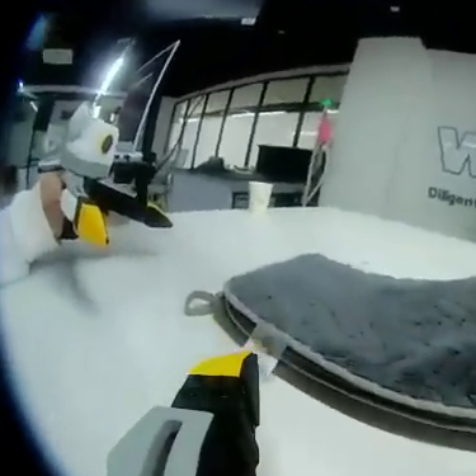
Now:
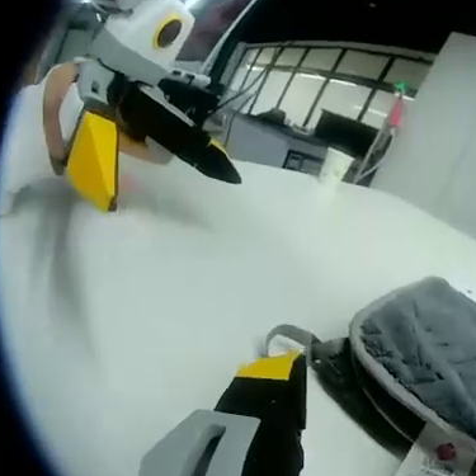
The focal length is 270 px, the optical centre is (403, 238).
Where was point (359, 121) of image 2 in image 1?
[295, 146]
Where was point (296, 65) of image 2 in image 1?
[225, 108]
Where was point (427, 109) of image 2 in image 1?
[352, 119]
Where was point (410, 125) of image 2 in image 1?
[340, 137]
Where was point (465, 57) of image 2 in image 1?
[377, 60]
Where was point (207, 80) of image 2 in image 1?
[140, 155]
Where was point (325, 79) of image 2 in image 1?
[255, 114]
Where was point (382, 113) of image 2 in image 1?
[313, 133]
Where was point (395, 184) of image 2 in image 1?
[340, 197]
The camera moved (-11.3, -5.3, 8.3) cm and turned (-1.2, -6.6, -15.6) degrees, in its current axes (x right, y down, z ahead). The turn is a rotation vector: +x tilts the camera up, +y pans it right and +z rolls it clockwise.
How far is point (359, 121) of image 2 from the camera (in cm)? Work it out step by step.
Match in image 1: (295, 146)
Lens distortion: too large to triangulate
Estimated depth ≈ 358.4 cm
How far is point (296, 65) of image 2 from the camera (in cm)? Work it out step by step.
Match in image 1: (225, 108)
Lens distortion: too large to triangulate
Estimated depth ≈ 389.2 cm
